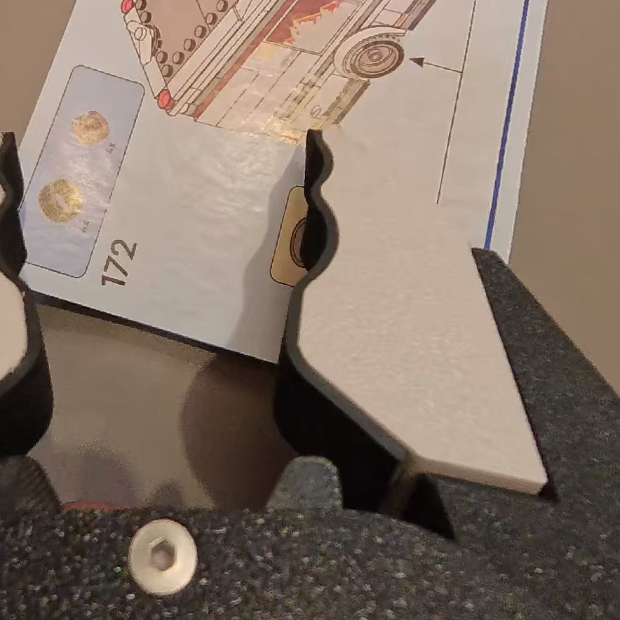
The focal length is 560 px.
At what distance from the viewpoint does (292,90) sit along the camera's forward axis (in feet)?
0.483

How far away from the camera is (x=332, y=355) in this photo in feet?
0.259

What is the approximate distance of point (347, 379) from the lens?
0.252ft

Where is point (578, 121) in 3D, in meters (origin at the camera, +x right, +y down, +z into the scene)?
(0.072, -0.054, 0.172)

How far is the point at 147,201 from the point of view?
0.454 feet

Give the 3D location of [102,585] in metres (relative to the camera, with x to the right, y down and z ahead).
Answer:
(-0.018, 0.023, 0.052)

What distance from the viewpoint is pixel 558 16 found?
171 mm

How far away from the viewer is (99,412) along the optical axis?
0.139 meters

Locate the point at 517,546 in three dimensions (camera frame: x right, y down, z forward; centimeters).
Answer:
(1.8, 2.1, 6.7)

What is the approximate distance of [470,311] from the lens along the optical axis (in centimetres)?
8.9

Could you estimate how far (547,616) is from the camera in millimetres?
60

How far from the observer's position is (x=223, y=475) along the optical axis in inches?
5.79
